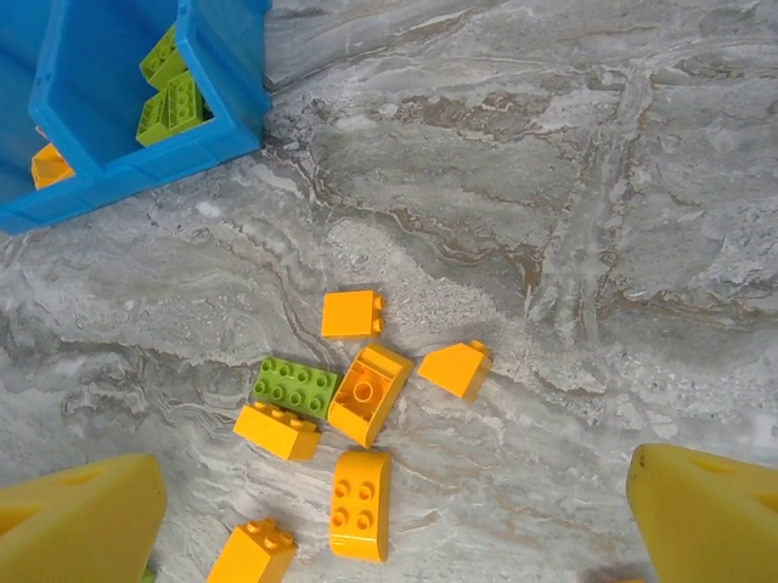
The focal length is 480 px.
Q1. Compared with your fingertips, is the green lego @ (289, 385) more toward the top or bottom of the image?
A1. Top.

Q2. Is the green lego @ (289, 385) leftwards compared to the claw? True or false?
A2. True.

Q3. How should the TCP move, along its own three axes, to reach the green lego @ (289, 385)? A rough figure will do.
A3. 0.07 metres to the left, then 0.13 metres down, then 0.21 metres forward.

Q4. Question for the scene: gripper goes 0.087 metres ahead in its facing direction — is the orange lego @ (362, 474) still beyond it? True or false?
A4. True.

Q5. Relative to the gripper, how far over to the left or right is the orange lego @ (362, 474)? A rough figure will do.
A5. 0.02 metres to the left.

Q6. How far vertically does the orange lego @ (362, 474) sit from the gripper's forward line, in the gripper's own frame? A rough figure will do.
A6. 0.15 metres down.

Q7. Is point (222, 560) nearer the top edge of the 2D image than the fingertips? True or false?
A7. False.

